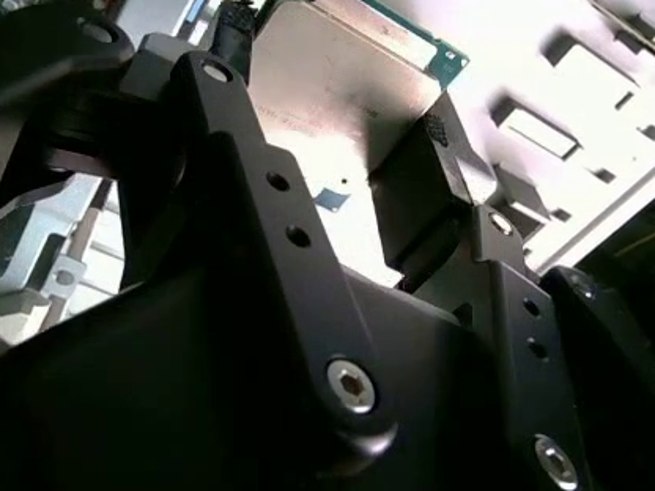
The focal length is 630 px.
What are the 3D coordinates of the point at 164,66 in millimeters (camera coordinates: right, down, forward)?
(-31, -34, 115)

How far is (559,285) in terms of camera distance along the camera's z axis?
0.127 meters

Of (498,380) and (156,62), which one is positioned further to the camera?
(156,62)

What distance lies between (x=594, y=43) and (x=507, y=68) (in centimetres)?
5.0

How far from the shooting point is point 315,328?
0.072 metres

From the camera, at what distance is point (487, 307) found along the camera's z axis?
103mm

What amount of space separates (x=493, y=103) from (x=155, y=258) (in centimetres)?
32.7

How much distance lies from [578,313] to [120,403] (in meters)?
0.091

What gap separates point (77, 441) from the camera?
0.058 metres

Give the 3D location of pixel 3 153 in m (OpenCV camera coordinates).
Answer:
(-0.047, -0.013, 0.087)

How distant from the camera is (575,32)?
359 mm

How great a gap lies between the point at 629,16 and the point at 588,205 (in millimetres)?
141

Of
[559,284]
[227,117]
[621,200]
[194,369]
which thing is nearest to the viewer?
[194,369]

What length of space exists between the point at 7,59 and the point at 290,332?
58 mm

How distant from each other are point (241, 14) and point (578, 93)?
0.299 meters

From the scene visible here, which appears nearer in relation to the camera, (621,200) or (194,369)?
(194,369)

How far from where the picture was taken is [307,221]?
0.286 feet

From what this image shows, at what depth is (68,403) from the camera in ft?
0.197

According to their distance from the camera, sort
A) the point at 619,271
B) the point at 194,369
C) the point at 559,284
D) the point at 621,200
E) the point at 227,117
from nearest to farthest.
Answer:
the point at 194,369 → the point at 227,117 → the point at 559,284 → the point at 621,200 → the point at 619,271

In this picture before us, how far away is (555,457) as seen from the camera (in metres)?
0.080

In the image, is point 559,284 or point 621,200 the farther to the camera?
point 621,200

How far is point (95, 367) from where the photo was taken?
0.064m

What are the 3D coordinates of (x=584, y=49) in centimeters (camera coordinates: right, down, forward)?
(14.5, -11.1, 35.6)
